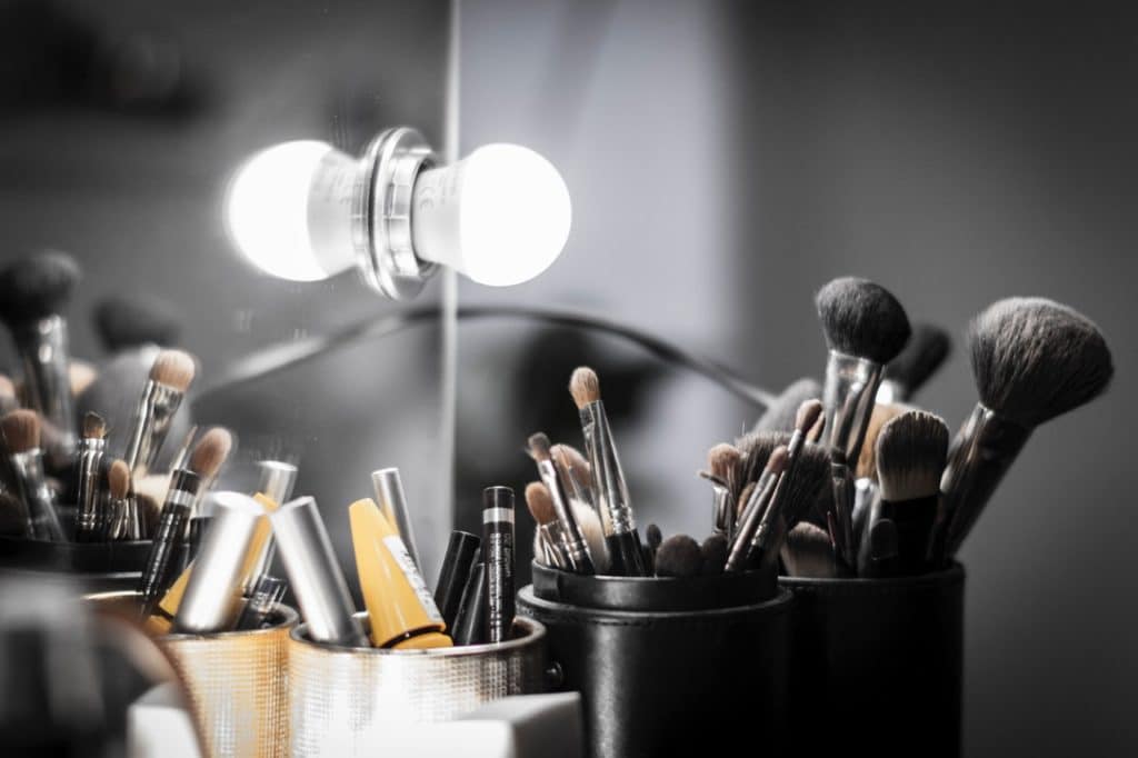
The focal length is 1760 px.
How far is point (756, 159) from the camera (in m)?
0.830
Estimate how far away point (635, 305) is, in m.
0.837
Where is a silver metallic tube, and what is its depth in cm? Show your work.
Location: (316, 574)
Endpoints: (288, 504), (343, 645)
Size in the image = √((343 - 288)² + (645 - 504)²) = 151 px
True size ≈ 4.6 cm
Distance = focal length × true size / size in the image = 1760 × 4.6 / 151 = 53.6 cm
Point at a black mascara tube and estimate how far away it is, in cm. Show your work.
Location: (499, 561)
Endpoints: (498, 487), (500, 641)
Size in the image = √((500 - 498)² + (641 - 487)²) = 154 px
True size ≈ 5.1 cm
Distance = focal length × true size / size in the image = 1760 × 5.1 / 154 = 58.3 cm
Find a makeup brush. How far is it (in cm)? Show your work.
Location: (854, 377)
Endpoints: (845, 559), (862, 279)
Size in the image = √((862 - 845)² + (559 - 279)²) = 281 px
True size ≈ 10.7 cm
Distance = focal length × true size / size in the image = 1760 × 10.7 / 281 = 67.0 cm
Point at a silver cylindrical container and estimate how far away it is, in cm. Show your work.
Location: (398, 686)
Endpoints: (289, 707), (543, 659)
Size in the image = √((543 - 289)² + (707 - 659)²) = 258 px
True size ≈ 7.8 cm
Distance = focal length × true size / size in the image = 1760 × 7.8 / 258 = 53.2 cm
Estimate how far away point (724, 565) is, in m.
0.604
